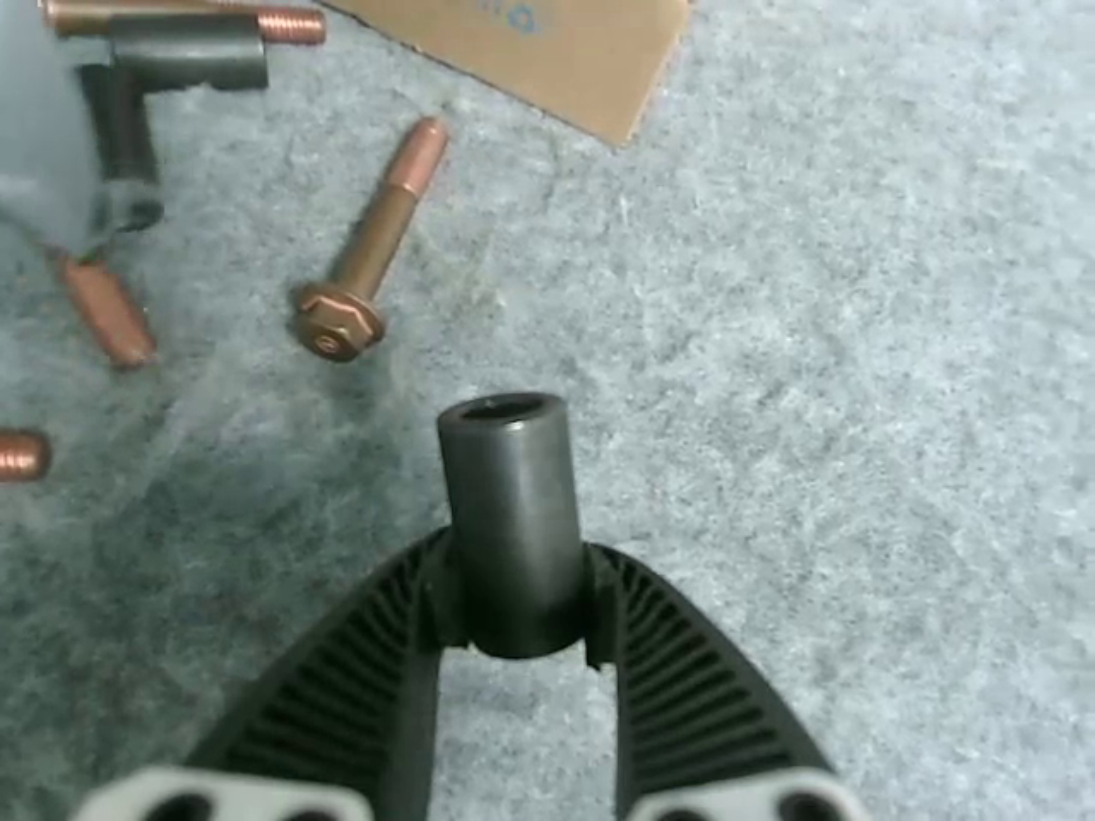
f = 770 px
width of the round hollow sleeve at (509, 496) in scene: 2 centimeters.
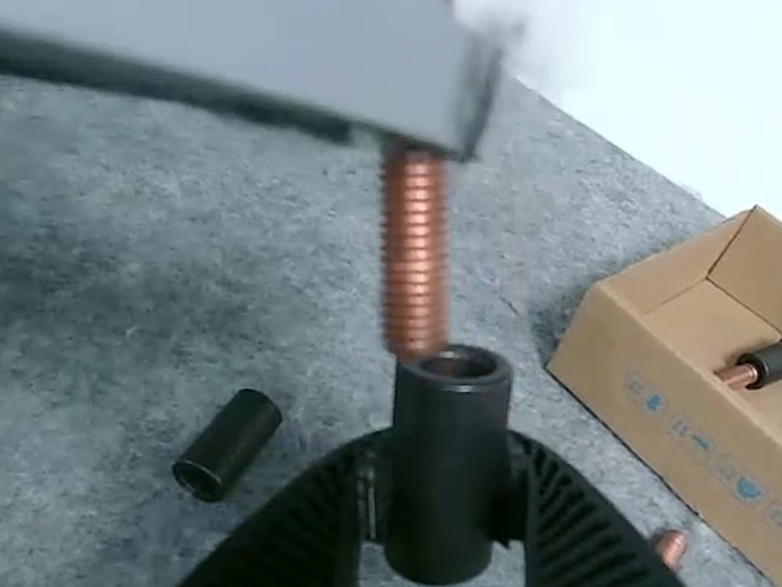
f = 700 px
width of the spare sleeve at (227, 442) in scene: 2 centimeters.
